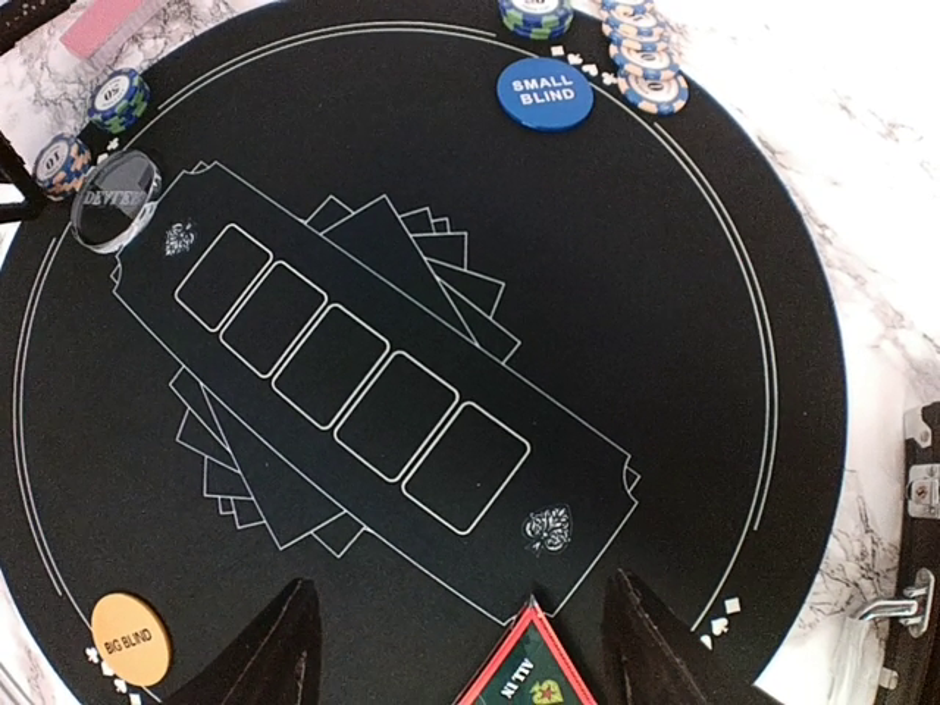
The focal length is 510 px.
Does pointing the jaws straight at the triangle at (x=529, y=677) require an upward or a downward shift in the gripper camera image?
Down
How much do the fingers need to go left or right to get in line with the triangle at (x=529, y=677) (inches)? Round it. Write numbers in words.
Right: one inch
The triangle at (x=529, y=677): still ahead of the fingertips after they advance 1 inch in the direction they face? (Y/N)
Y
